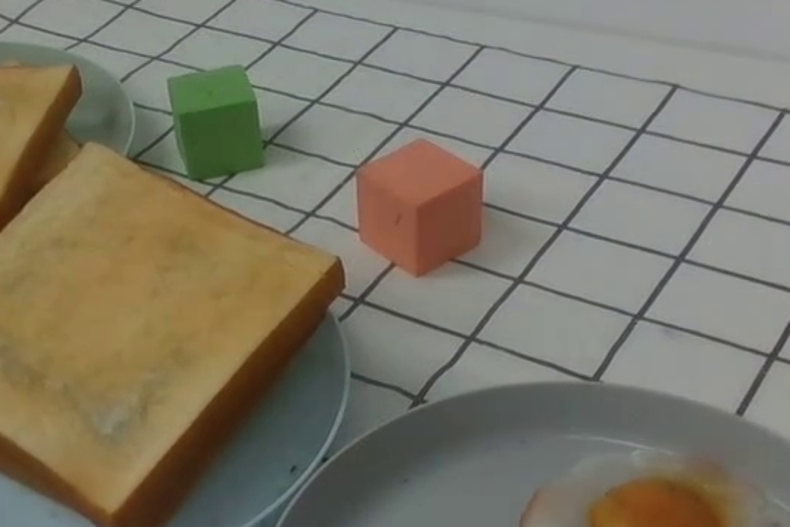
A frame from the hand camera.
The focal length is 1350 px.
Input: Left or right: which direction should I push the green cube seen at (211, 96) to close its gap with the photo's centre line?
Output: right
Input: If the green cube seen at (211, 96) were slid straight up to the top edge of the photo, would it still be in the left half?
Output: yes
